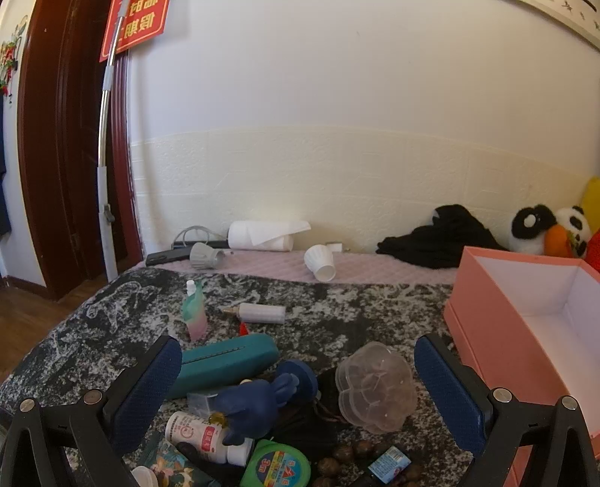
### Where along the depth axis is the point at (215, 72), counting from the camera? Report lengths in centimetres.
~61 cm.

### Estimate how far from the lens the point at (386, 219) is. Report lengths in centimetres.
~69 cm.

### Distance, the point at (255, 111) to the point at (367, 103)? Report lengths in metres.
~0.29 m.

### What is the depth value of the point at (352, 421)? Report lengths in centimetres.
~22 cm.

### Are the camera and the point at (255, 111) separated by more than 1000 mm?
Nope.

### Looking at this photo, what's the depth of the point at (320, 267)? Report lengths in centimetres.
~51 cm.

